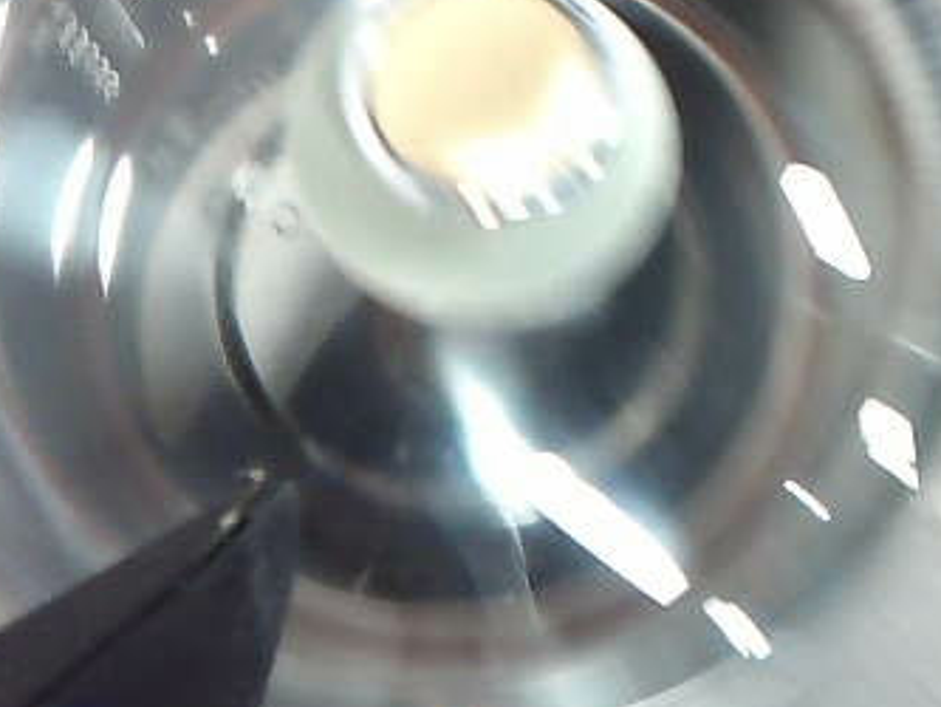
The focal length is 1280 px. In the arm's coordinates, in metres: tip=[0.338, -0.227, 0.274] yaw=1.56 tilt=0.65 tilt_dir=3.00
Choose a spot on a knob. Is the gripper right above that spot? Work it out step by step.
Knob: at (481, 134)
Where the gripper would land: (556, 589)
Offset right in the image ≈ -0.020 m
Offset up in the image ≈ 0.070 m
Image right, in the arm's axes = (cos(yaw), sin(yaw)) = (cos(1.56), sin(1.56)) = (0.011, 1.000)
Image up, in the arm's axes = (-sin(yaw), cos(yaw)) = (-1.000, 0.011)
Move = offset right × image right + offset up × image up = -0.020 × (0.011, 1.000) + 0.070 × (-1.000, 0.011) = (-0.070, -0.019) m
Goal = tip + move = (0.338, -0.227) + (-0.070, -0.019) = (0.268, -0.246) m
Distance to move = √((-0.070)² + (-0.019)²) = 0.073 m
Lined up (within 0.02 m)? 0.073 ≥ 0.02, so no
